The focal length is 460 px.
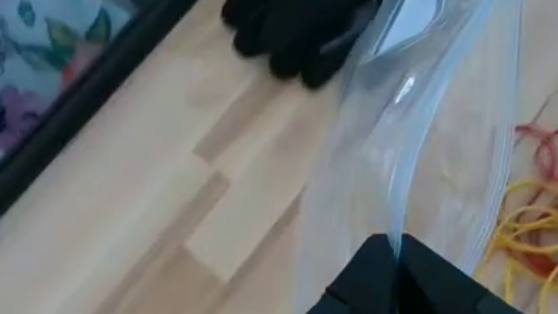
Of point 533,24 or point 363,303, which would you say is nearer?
point 363,303

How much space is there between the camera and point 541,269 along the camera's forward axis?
0.752 ft

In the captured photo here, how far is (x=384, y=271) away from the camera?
0.260 feet

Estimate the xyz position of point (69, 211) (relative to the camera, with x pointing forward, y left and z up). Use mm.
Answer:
(363, 151, -41)

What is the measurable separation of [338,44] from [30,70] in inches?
40.67

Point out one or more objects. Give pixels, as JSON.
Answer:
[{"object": "clear bag", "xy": [441, 132]}]

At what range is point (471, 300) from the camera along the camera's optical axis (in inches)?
2.62

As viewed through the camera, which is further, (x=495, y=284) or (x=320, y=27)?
(x=320, y=27)

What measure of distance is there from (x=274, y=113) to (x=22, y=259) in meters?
0.211

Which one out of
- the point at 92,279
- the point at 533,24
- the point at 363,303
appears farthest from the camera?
the point at 92,279

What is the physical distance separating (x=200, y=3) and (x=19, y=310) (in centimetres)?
26.5

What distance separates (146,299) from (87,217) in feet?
0.269

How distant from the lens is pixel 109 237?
0.340 meters

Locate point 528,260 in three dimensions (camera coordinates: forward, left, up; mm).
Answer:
(233, -136, -57)

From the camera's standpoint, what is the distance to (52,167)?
1.266 ft

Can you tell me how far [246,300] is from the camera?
0.286 metres

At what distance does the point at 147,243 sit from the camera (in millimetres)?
328

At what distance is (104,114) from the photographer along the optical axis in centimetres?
38.9
